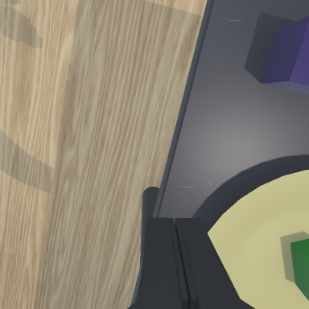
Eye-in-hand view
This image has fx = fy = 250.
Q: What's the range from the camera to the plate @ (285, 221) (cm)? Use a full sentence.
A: In camera coordinates, the plate @ (285, 221) has a depth of 26.0 cm.
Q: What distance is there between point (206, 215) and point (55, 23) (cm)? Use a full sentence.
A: Between point (206, 215) and point (55, 23), the distance is 89.7 cm.
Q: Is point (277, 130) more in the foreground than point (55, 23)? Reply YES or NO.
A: YES
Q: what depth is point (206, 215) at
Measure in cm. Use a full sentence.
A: In this image, the depth of point (206, 215) is roughly 26.0 cm.
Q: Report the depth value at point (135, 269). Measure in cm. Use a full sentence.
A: In camera coordinates, point (135, 269) has a depth of 112.0 cm.
